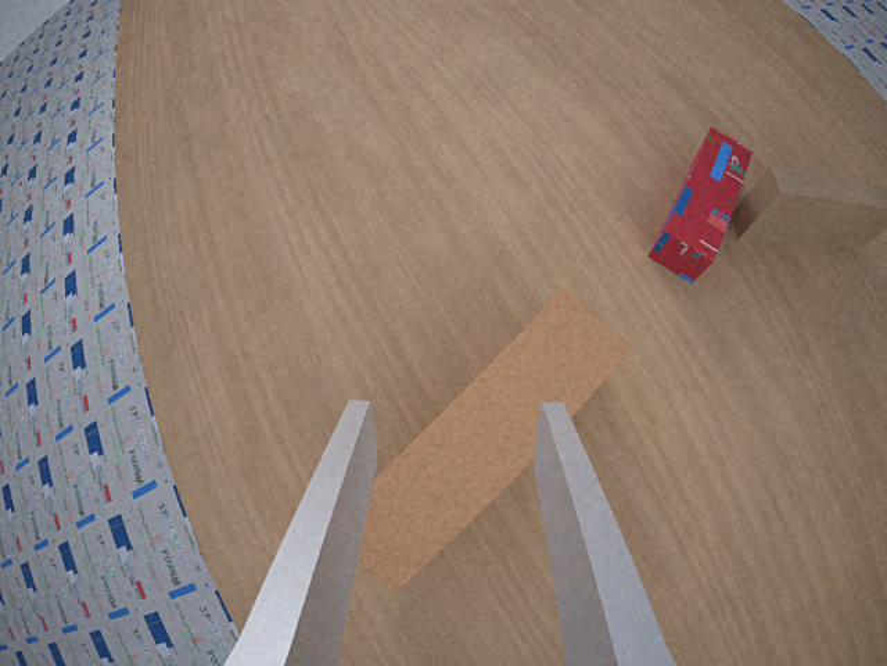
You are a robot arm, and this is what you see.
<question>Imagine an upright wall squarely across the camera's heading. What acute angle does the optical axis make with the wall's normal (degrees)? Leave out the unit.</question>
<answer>72</answer>
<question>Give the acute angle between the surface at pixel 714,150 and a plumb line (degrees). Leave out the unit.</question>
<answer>90</answer>
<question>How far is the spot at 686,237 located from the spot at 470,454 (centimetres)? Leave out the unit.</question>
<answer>21.2</answer>
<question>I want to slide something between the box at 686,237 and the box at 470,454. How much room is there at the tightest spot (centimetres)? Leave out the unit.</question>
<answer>9.9</answer>
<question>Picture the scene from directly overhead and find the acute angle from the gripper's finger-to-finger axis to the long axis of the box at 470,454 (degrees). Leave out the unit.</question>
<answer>46</answer>
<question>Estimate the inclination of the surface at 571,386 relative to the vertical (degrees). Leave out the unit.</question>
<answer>90</answer>
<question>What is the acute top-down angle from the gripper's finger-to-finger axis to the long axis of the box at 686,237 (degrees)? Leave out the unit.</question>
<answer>57</answer>
